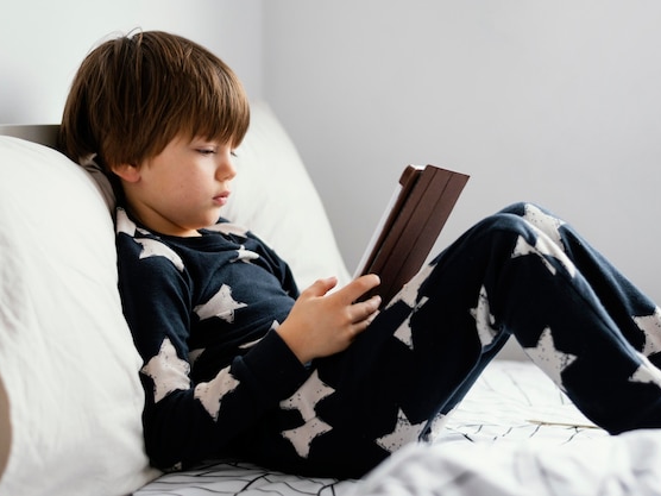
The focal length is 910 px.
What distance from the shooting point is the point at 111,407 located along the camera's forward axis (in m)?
1.00

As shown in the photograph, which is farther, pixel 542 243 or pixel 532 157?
pixel 532 157

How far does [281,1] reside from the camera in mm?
2292

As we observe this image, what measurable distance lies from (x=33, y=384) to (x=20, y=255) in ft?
0.44

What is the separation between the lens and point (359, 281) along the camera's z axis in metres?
1.13

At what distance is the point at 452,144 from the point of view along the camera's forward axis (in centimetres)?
220

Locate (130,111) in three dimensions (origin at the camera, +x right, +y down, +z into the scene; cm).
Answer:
(-28, -19, 127)

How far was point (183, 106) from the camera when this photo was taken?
1262 mm

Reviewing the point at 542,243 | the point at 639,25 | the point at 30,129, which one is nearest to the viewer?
the point at 542,243

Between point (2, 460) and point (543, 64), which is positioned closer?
point (2, 460)

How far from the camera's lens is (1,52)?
1337mm

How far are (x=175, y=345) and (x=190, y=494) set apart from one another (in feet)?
0.62

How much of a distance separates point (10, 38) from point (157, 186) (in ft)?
1.08

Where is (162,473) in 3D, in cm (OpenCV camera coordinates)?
(-21, 28, 112)

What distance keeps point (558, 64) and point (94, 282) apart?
4.61 ft

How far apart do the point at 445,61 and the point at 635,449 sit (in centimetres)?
156

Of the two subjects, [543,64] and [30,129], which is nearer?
[30,129]

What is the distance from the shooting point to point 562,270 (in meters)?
0.99

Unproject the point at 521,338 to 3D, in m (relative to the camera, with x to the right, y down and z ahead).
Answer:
(0.21, 0.10, 1.01)

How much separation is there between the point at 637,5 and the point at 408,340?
1321 mm

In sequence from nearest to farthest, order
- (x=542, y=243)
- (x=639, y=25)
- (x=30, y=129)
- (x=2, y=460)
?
(x=2, y=460) → (x=542, y=243) → (x=30, y=129) → (x=639, y=25)

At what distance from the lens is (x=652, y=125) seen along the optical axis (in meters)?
2.06

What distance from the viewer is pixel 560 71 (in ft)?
6.92
